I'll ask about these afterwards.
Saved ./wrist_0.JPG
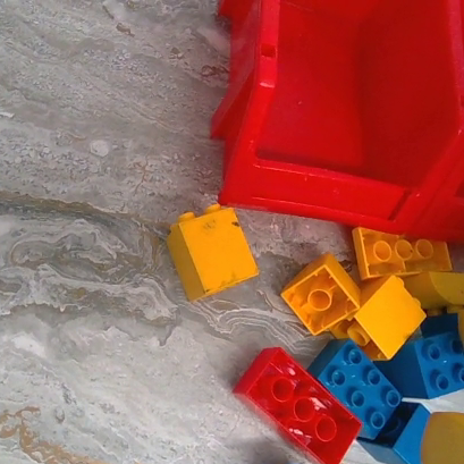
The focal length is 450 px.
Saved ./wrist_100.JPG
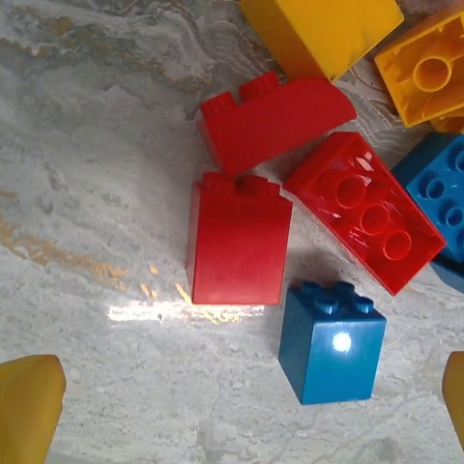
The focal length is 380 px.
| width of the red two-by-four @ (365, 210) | 3 cm |
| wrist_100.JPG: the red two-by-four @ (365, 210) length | 7 cm |
